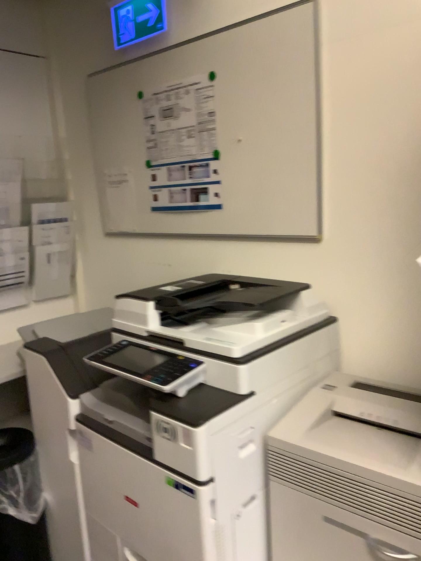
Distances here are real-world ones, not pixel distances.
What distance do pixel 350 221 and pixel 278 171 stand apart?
12.3 inches

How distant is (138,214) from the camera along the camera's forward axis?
2139 mm

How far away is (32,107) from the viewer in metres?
2.34

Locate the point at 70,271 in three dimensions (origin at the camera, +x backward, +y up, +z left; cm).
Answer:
(-251, 1, 74)

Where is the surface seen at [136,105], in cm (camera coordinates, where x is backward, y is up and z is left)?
(-202, 73, 32)

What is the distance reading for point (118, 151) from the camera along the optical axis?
7.05ft

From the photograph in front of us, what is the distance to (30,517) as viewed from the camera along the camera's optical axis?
170 centimetres

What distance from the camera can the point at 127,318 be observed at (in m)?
1.50

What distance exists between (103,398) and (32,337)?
0.55m

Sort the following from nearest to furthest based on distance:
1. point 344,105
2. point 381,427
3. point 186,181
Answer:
point 381,427 < point 344,105 < point 186,181

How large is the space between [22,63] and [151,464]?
2008 millimetres

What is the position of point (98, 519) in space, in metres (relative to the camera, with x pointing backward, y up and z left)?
(-1.50, -0.78, 0.35)

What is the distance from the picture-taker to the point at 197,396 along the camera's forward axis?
1.22 meters

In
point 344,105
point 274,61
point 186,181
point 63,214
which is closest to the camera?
point 344,105

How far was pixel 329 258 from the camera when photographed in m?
1.57

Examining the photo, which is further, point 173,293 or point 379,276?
point 173,293

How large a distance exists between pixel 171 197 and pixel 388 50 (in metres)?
0.98

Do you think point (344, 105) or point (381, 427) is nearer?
point (381, 427)

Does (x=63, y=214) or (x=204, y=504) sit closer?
(x=204, y=504)

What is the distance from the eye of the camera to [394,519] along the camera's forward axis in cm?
104

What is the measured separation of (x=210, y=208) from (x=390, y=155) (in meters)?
0.72

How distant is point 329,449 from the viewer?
3.74ft

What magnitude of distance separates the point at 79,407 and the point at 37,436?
0.39 metres
